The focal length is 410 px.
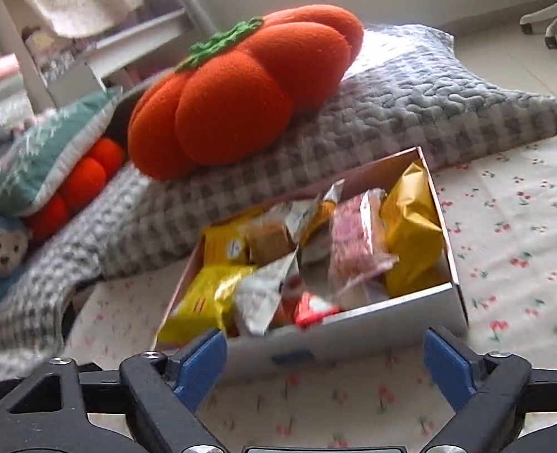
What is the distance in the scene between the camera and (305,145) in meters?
0.466

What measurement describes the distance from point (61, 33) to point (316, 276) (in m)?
1.640

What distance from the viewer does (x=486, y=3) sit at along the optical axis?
5.714ft

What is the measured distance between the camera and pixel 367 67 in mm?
586

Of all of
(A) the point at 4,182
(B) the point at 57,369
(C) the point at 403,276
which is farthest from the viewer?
(A) the point at 4,182

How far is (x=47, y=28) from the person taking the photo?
4.459 feet

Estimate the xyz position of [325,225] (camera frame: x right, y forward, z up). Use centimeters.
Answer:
(3.9, 34.4, 0.1)

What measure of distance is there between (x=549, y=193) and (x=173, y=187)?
1.451ft

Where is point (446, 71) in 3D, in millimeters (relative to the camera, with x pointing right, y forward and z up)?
(201, 454, 192)

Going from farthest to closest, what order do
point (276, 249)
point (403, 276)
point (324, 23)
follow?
point (324, 23), point (276, 249), point (403, 276)

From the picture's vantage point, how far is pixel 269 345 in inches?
10.84

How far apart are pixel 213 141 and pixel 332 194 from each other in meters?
0.164

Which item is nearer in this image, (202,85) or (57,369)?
(57,369)

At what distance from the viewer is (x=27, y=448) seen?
5.3 cm

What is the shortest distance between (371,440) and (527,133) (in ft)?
1.132

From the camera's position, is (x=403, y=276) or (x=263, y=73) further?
(x=263, y=73)

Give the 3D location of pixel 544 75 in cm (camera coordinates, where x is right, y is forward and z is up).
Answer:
(89.9, 115.2, 53.3)

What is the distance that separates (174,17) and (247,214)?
1.730 m

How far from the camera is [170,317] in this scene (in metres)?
0.323

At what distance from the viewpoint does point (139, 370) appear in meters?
0.086

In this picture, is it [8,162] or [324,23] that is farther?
[8,162]

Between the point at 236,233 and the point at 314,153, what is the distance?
0.127 metres

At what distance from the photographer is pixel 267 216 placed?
0.391 meters
